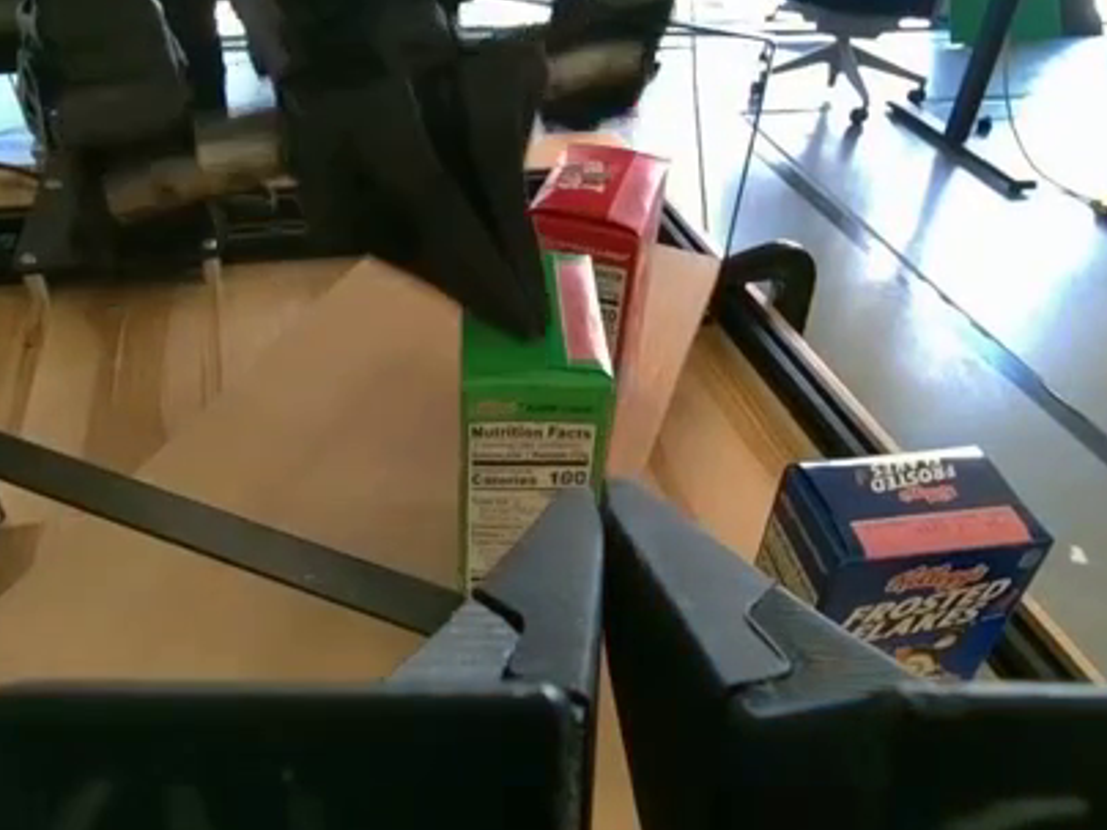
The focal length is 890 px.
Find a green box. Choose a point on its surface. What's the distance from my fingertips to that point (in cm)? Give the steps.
Where the fingertips would meet: at (604, 511), depth ≈ 10.9 cm
Green box: at (535, 384), depth ≈ 22.0 cm
Ahead = object depth - fingertip depth = 22.0 - 10.9 = 11.1 cm
Right of the fingertips ≈ -0.6 cm
Down from the fingertips ≈ -1.2 cm
Straight-line distance = √(ahead² + right² + down²) = √(11.1² + (-0.6)² + (-1.2)²) = 11.2 cm
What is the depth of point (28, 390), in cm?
48.2
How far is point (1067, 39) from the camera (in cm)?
372.0
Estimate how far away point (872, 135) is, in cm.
316.4
